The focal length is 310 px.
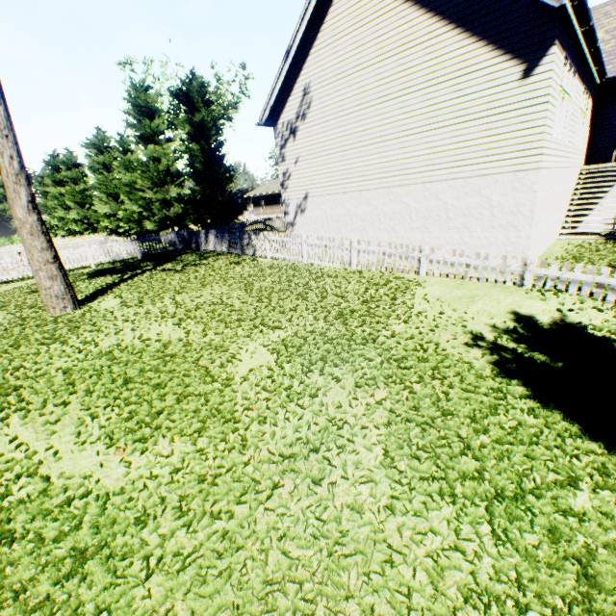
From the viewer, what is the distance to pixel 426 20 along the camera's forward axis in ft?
28.9

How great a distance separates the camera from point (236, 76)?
1699 inches

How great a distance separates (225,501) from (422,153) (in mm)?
10778

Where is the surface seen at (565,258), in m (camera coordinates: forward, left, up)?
(9.44, -7.89, 1.52)

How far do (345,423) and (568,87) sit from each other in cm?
1237

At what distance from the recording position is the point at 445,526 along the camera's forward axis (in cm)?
263

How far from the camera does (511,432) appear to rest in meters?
3.45

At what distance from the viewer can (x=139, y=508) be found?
289cm

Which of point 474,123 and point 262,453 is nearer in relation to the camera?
point 262,453

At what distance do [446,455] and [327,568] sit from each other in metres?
1.63

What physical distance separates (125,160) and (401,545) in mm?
37616

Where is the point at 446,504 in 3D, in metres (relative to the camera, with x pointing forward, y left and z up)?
(2.79, -1.25, -1.78)

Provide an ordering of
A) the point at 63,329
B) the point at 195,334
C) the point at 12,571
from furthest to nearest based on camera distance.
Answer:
1. the point at 63,329
2. the point at 195,334
3. the point at 12,571

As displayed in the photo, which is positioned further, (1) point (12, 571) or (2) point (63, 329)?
(2) point (63, 329)

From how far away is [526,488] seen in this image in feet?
9.29

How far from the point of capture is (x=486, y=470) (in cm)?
304

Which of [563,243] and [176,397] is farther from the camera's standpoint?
[563,243]

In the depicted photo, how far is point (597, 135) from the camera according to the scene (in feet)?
51.4

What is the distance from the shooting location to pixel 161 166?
2714 cm

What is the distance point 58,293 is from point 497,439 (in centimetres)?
1106

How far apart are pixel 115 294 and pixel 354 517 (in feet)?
37.0

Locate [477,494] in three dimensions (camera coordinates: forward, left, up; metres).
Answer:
(2.82, -1.55, -1.70)

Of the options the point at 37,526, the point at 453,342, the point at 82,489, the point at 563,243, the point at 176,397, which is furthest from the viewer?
the point at 563,243
